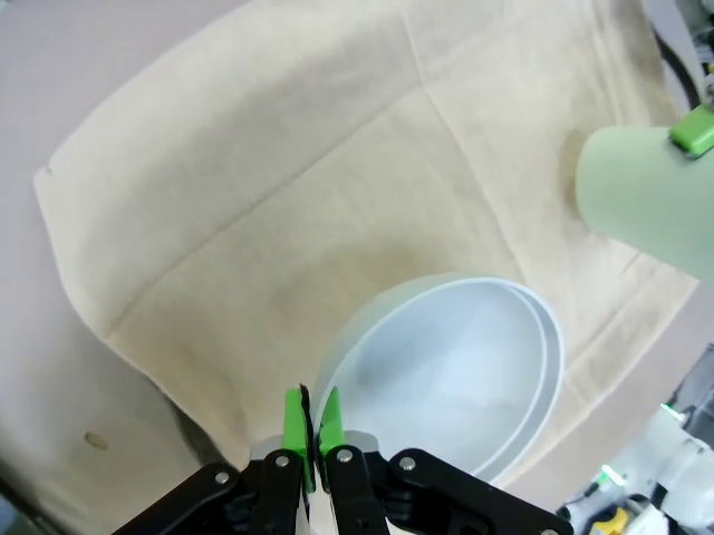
In the actual world, pixel <442, 339> is how far from pixel <199, 285>?
A) 11.2 cm B) 1.3 cm C) 2.7 cm D) 5.5 cm
=> A
Of the two, pixel <199, 285> and pixel <586, 328>, which one is farther back?
A) pixel <199, 285> B) pixel <586, 328>
=> B
State how much farther from the camera pixel <643, 356> is than pixel <442, 339>.
A) 25.8 cm B) 13.9 cm C) 7.6 cm D) 4.1 cm
=> B
I want the one farther from the camera, pixel <283, 362> or pixel <241, 509>.
A) pixel <283, 362> B) pixel <241, 509>
=> A
